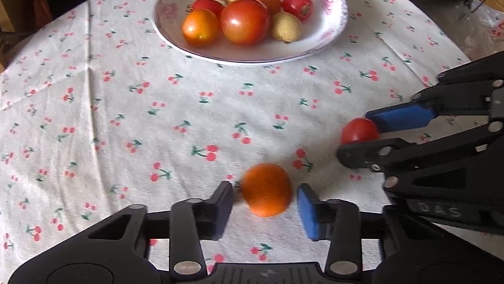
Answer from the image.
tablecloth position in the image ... [126, 101]
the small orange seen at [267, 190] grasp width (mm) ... 28
